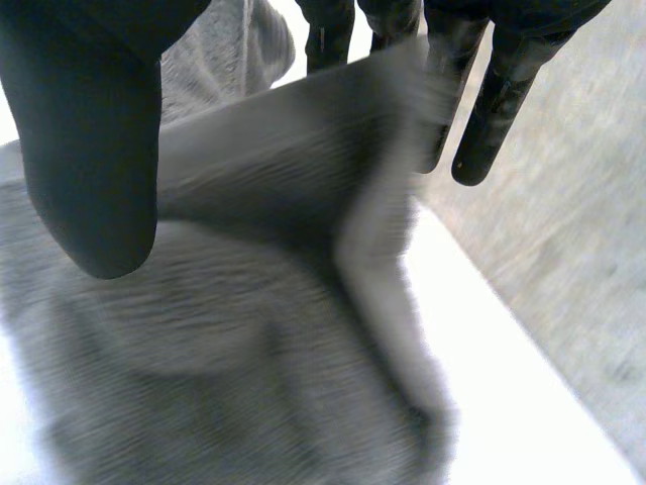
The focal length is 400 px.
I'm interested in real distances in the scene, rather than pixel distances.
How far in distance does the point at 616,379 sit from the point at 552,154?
34.3 centimetres

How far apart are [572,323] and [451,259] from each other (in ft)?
0.627

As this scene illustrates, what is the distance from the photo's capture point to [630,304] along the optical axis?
0.528 m

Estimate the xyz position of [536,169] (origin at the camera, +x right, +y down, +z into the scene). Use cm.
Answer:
(35.7, -11.5, 64.9)

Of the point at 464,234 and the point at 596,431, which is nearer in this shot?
the point at 596,431

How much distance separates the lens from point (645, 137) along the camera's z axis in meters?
0.555

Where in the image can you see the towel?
(253, 334)

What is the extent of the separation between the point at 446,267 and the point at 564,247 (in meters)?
0.182

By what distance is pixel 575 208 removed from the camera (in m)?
0.598

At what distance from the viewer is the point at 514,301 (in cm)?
63.2

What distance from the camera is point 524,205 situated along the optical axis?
65.0 cm

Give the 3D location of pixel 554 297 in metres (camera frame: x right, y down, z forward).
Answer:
(0.353, 0.088, 0.593)

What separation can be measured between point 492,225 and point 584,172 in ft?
0.513

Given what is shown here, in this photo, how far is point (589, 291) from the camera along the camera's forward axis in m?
0.563

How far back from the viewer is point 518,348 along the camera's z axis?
54.6cm

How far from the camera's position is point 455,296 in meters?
0.536

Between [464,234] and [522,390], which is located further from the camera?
[464,234]
